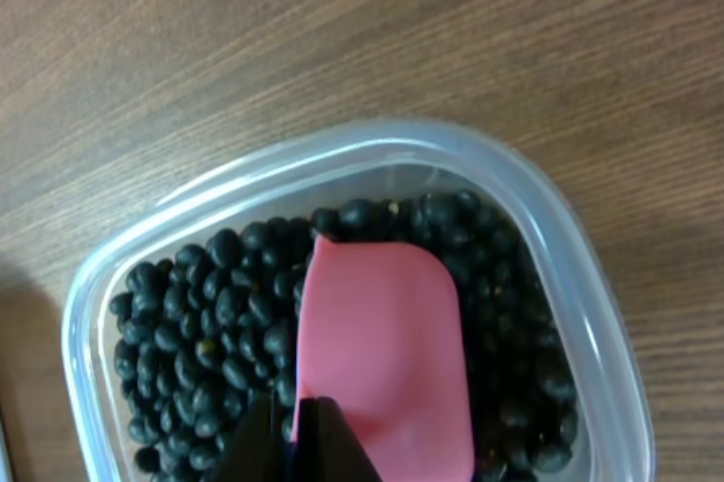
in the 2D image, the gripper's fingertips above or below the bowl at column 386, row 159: Below.
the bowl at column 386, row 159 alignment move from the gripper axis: Right: 0.021m, then up: 0.035m.
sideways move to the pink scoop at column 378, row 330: Right: 0.019m.
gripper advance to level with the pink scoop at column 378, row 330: 0.028m.
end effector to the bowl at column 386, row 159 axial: 0.048m.
